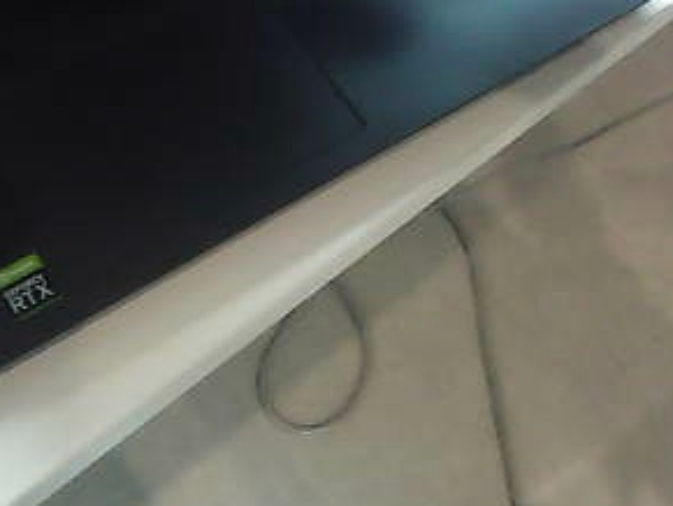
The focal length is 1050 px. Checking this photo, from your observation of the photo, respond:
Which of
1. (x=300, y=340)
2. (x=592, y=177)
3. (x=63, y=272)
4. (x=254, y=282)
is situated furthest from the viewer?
(x=592, y=177)

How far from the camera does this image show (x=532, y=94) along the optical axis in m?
0.423

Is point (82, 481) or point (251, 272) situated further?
point (82, 481)

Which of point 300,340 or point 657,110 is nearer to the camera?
point 300,340

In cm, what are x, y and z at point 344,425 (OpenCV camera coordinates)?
(0.8, 18.7, 114.9)

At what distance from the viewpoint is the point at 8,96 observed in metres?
0.357

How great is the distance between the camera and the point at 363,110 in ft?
1.257

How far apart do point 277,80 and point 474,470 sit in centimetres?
85.0

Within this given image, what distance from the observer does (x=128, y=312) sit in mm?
354

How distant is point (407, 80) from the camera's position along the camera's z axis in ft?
1.288

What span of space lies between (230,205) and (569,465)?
91.0 centimetres

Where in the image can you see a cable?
(360,356)

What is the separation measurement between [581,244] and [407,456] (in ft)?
1.144

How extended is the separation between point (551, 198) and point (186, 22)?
3.232 feet

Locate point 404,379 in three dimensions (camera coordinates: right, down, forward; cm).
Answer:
(7.5, 14.1, 118.4)

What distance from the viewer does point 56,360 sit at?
34.2 centimetres

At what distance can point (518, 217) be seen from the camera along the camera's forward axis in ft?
4.255

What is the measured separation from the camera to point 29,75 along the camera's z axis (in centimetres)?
36.2

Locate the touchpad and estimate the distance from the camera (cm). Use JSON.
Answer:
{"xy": [149, 96], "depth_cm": 36.9}
